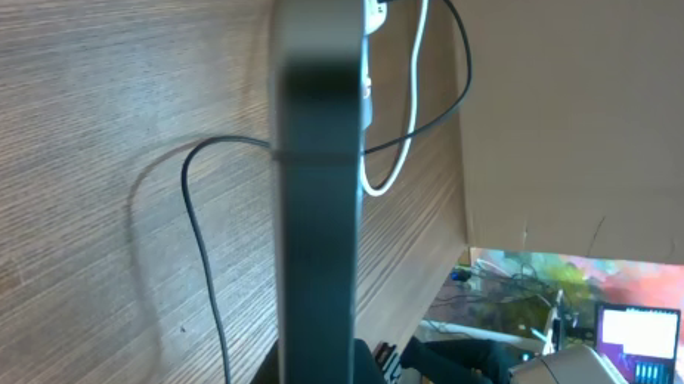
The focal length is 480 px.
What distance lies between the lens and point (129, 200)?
313 millimetres

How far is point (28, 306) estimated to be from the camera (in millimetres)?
261

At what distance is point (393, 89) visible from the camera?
643mm

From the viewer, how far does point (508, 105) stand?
0.833 m

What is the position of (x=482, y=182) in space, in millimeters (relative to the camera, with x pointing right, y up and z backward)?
(263, 18, -911)

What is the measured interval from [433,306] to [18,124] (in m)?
2.190

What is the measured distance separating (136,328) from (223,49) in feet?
0.721

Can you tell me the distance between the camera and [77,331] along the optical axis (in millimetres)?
286

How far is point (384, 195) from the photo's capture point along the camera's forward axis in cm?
63.9

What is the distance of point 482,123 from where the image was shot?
0.866 meters

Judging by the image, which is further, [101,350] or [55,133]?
[101,350]

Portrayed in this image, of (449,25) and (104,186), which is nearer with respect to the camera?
(104,186)

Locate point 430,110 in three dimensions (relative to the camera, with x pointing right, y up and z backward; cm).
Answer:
(13.8, 12.9, -75.9)

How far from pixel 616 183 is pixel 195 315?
0.724m

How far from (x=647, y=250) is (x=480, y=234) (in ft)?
0.908

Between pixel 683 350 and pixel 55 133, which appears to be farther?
pixel 683 350

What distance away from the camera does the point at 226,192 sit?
1.278ft

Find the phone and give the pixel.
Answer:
(321, 191)
